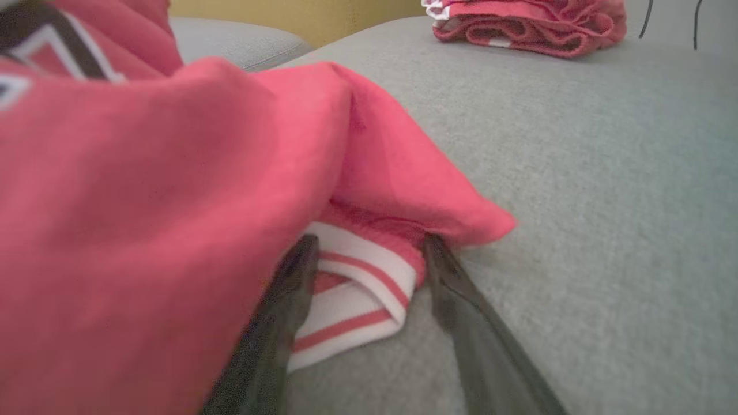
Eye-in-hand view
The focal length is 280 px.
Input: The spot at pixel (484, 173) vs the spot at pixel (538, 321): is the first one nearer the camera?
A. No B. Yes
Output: A.
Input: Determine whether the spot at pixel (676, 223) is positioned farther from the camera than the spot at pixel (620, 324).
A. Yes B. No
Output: A.
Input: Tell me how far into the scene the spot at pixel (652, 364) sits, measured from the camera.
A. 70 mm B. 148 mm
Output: A.
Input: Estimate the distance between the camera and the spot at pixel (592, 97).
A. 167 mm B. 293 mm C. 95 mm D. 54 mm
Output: A.
